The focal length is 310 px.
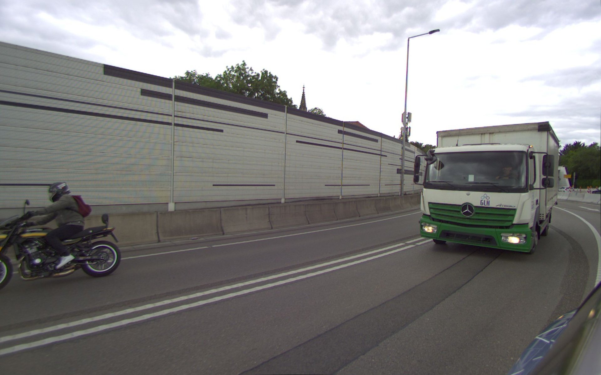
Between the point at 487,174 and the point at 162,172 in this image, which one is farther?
the point at 162,172

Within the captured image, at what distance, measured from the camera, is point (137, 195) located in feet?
32.2

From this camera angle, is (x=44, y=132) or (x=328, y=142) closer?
(x=44, y=132)

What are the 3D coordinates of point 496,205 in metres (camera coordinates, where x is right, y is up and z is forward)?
(4.27, -0.45, 6.63)

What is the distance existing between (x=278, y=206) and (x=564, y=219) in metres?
12.8

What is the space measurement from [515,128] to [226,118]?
914cm

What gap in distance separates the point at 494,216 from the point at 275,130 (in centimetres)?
898

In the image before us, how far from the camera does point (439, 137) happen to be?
898cm

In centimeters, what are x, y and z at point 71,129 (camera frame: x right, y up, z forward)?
(-627, 145, 867)

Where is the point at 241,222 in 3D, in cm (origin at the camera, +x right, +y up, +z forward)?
(-188, -127, 1072)

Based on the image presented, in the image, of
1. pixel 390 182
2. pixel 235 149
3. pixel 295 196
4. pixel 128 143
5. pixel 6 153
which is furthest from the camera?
pixel 390 182

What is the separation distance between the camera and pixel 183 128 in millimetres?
10666

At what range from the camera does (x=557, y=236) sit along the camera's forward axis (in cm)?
941

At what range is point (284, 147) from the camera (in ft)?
45.3

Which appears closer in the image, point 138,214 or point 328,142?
point 138,214

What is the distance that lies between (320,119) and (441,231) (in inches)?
372

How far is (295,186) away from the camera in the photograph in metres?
14.5

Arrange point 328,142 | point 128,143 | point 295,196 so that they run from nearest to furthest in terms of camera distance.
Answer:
point 128,143
point 295,196
point 328,142

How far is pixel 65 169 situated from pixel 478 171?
1124 cm

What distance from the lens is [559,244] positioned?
806 centimetres

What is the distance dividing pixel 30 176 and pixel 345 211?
11776 mm

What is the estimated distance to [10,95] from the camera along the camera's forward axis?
7.83 metres

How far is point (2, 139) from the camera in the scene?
7.78 metres
